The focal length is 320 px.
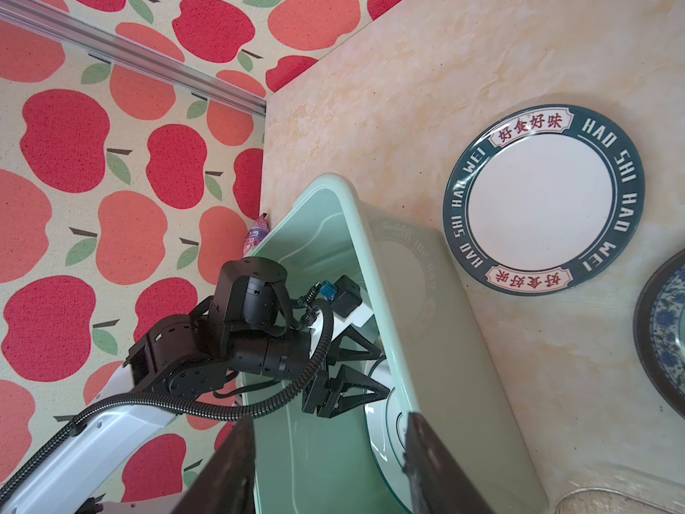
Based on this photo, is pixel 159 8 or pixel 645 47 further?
pixel 159 8

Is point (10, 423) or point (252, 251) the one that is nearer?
point (252, 251)

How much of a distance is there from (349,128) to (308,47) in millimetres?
211

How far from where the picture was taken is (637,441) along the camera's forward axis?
27.9 centimetres

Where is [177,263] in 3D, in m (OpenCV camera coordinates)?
(-0.395, 0.014, 0.733)

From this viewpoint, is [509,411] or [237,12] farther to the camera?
[237,12]

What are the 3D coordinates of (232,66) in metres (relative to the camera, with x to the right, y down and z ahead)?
(-0.252, -0.405, 0.705)

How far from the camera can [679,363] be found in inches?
10.25

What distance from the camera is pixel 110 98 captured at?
0.636 metres

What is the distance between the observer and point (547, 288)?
324 millimetres

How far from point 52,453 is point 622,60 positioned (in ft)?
2.034

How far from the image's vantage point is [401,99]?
0.487m

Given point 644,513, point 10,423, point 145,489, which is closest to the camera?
point 644,513

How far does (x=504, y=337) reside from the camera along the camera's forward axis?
0.358 meters

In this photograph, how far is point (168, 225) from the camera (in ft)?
2.357

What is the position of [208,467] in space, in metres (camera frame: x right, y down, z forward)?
(-0.032, 0.046, 0.073)

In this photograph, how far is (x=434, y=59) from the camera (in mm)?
448

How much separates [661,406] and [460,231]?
0.219m

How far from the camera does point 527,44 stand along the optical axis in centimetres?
36.2

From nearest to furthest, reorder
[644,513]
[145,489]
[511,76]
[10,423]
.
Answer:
[644,513], [511,76], [10,423], [145,489]

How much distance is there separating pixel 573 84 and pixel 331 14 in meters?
0.413

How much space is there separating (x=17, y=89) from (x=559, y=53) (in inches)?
32.88

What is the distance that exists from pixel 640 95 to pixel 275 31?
1.862 feet
